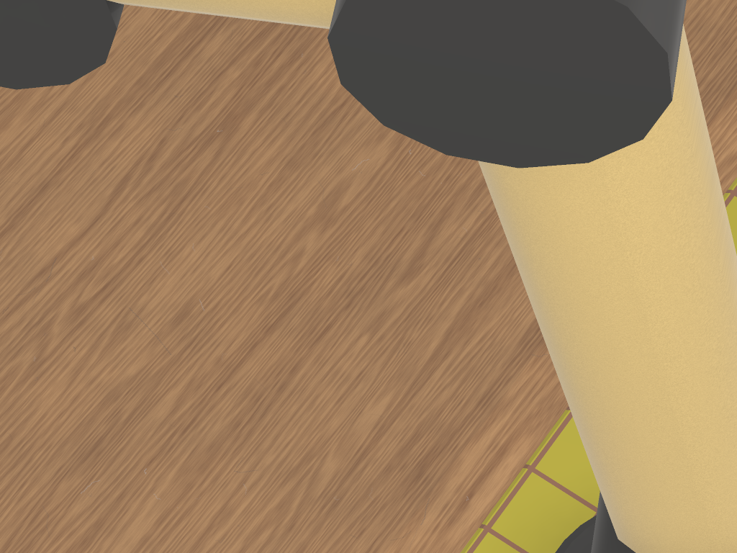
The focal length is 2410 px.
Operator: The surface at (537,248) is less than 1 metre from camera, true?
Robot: Yes.
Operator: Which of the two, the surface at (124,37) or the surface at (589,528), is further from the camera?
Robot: surface at (124,37)
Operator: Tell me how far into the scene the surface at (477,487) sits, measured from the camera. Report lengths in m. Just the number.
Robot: 1.94
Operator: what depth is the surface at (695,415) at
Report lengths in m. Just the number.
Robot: 0.87
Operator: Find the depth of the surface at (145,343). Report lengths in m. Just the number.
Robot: 1.99
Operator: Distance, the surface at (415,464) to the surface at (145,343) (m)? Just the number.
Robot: 0.25
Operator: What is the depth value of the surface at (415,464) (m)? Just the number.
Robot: 1.95
